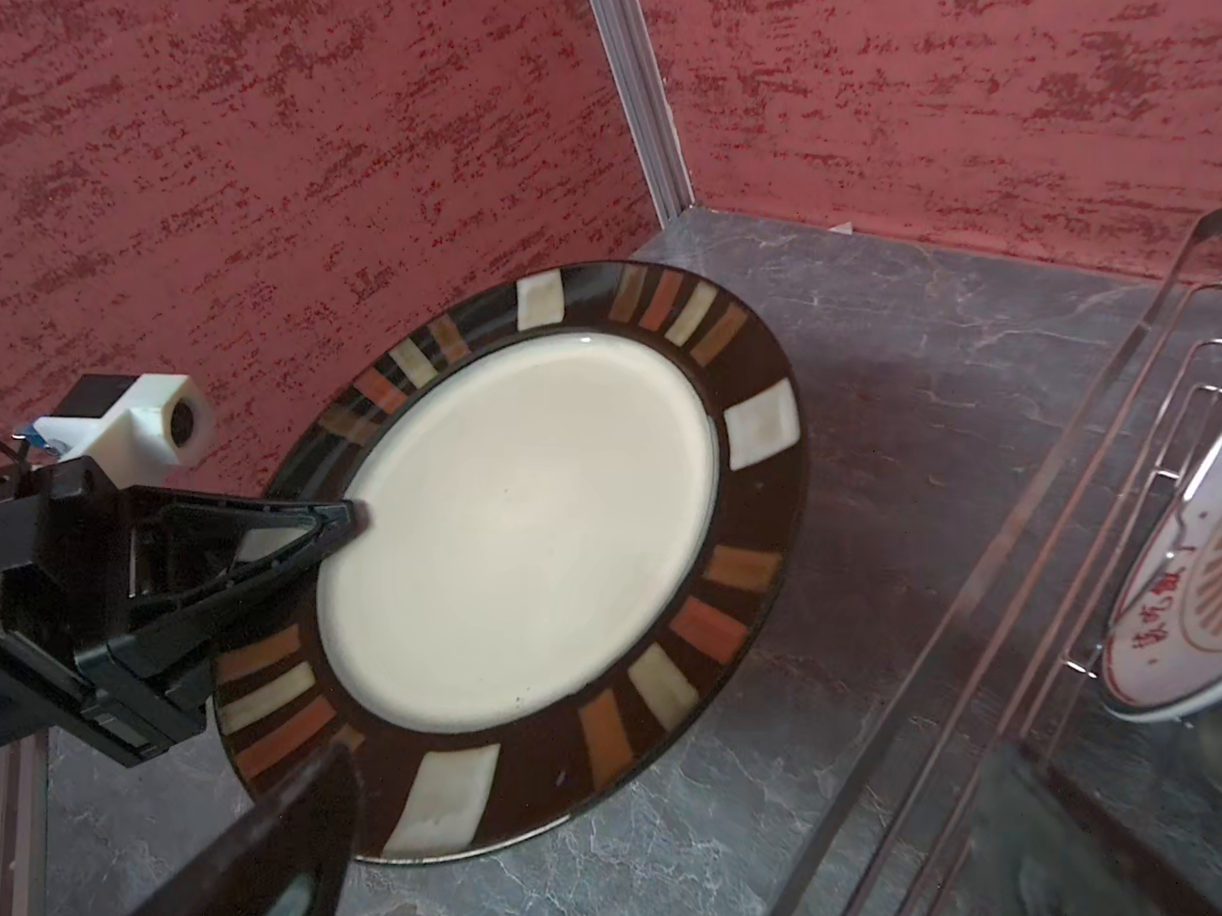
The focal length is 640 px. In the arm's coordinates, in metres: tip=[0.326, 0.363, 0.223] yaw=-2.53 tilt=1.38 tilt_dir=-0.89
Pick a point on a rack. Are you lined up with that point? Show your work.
Rack: pixel (873, 911)
Where the gripper would land if lowered straight down: below the picture
Gap right in the picture ~ 0.019 m
Gap up in the picture ~ 0.037 m
Picture right, in the arm's axes = (cos(yaw), sin(yaw)) = (cos(-2.53), sin(-2.53)) = (-0.819, -0.574)
Picture up, in the arm's axes = (-sin(yaw), cos(yaw)) = (0.574, -0.819)
Move = gap right * picture right + gap up * picture up = 0.019 * (-0.819, -0.574) + 0.037 * (0.574, -0.819) = (0.006, -0.041) m
New position = tip + move = (0.326, 0.363) + (0.006, -0.041) = (0.332, 0.322) m
Distance to move = sqrt(0.006**2 + (-0.041)**2) = 0.041 m
Lined up (within 0.02 m)? 0.041 >= 0.02, so no
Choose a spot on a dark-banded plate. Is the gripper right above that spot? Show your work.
Dark-banded plate: pixel (459, 790)
Where the gripper would land if lowered straight down: below the picture
Gap right in the picture ~ -0.077 m
Gap up in the picture ~ 0.035 m
Picture right, in the arm's axes = (cos(yaw), sin(yaw)) = (cos(-2.53), sin(-2.53)) = (-0.819, -0.574)
Picture up, in the arm's axes = (-sin(yaw), cos(yaw)) = (0.574, -0.819)
Move = gap right * picture right + gap up * picture up = -0.077 * (-0.819, -0.574) + 0.035 * (0.574, -0.819) = (0.083, 0.016) m
New position = tip + move = (0.326, 0.363) + (0.083, 0.016) = (0.409, 0.379) m
Distance to move = sqrt(0.083**2 + 0.016**2) = 0.085 m
Lined up (within 0.02 m)? 0.085 >= 0.02, so no
